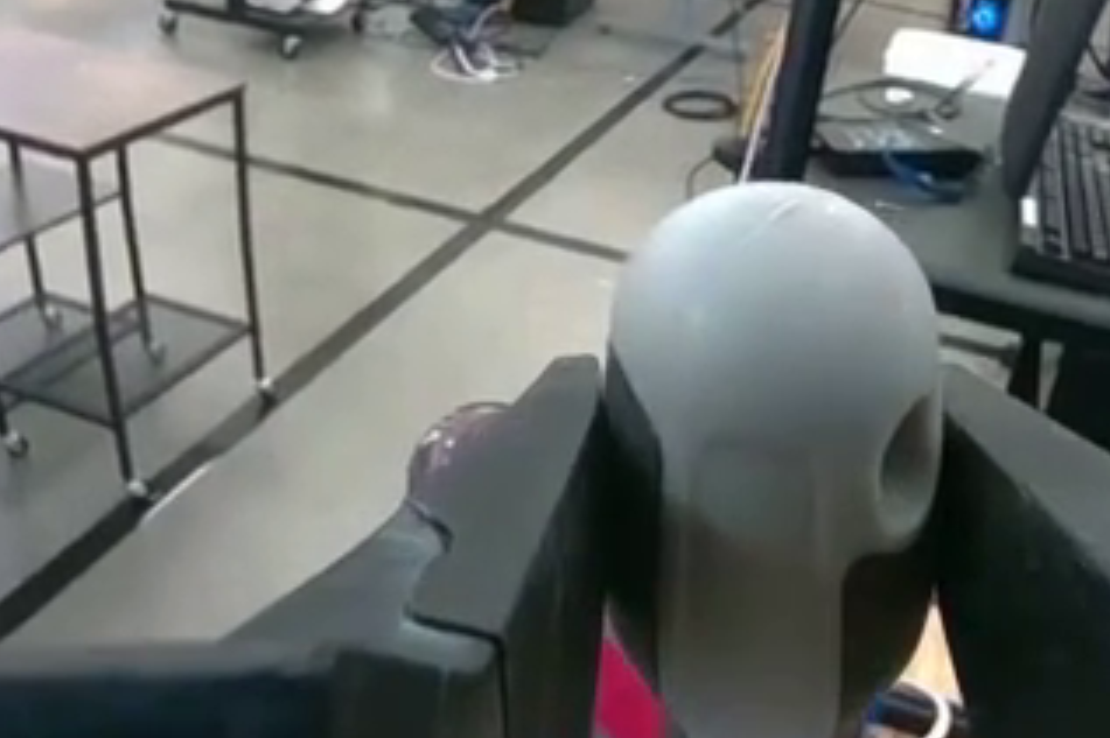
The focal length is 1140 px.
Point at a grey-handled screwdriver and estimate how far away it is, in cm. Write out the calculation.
Position in the image: (772, 445)
Edge pixels: (628, 507), (933, 507)
Size in the image = 933 - 628 = 305 px
Real size ≈ 2.4 cm
Distance from the camera = focal length * real size / size in the image = 1140 * 2.4 / 305 = 9.0 cm
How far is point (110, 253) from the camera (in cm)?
256.6
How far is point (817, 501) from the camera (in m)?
0.085
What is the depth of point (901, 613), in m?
0.092
